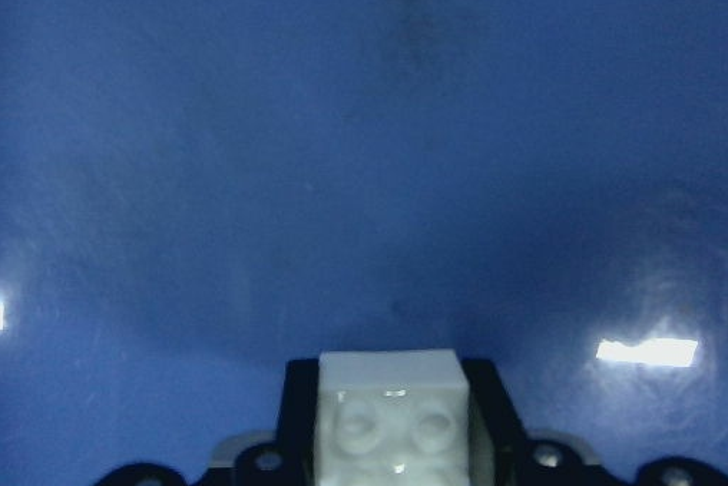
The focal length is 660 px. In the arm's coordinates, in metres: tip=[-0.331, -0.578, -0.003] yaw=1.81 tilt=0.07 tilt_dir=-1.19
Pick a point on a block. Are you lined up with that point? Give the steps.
Block: pixel (393, 407)
Going straight down, the gripper lands at: (396, 393)
Error right in the image ≈ -0.001 m
Error up in the image ≈ 0.009 m, after correcting for the viewing angle (in raw pixels, the point is below the landing spot)
Image right, in the arm's axes = (cos(yaw), sin(yaw)) = (cos(1.81), sin(1.81)) = (-0.237, 0.972)
Image up, in the arm's axes = (-sin(yaw), cos(yaw)) = (-0.972, -0.237)
Move = error right * image right + error up * image up = -0.001 * (-0.237, 0.972) + 0.009 * (-0.972, -0.237) = (-0.009, -0.003) m
New position = tip + move = (-0.331, -0.578) + (-0.009, -0.003) = (-0.340, -0.581) m
Distance to move = sqrt((-0.009)^2 + (-0.003)^2) = 0.009 m
Lined up (within 0.02 m)? 0.009 < 0.02, so yes
